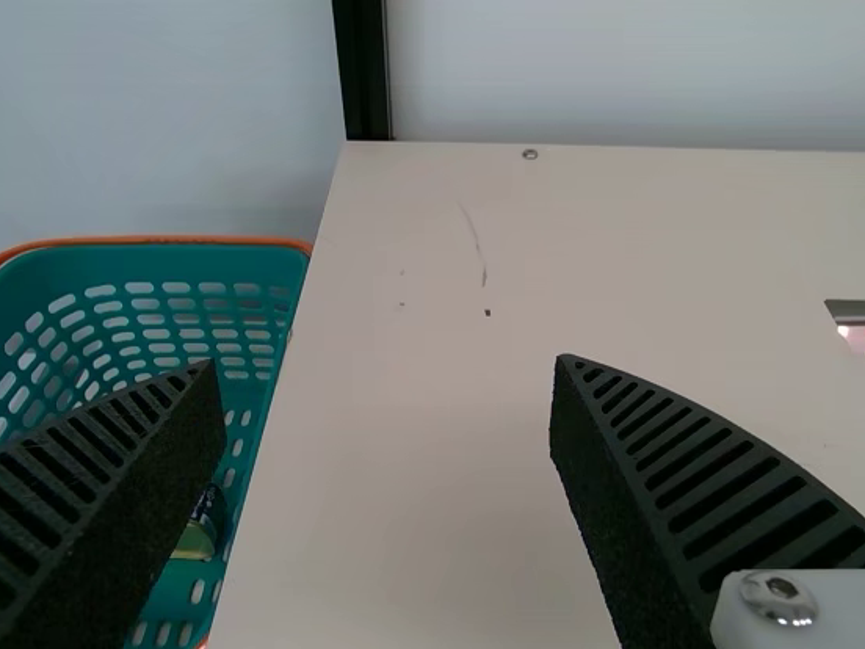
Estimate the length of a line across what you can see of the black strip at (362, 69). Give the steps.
Actual span ≈ 4.0 cm
Edge pixels: (339, 71), (386, 69)
Apparent span = √((386 - 339)² + (71 - 69)²) = 47 px
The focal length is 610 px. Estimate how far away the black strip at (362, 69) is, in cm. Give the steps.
Depth = focal length × actual span / apparent span = 610 × 4.0 / 47 = 51.9 cm
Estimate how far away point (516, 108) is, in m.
0.58
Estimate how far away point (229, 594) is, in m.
0.28
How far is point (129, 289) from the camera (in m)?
0.56
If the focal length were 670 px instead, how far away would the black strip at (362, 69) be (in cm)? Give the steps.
Depth = focal length × actual span / apparent span = 670 × 4.0 / 47 = 57.0 cm
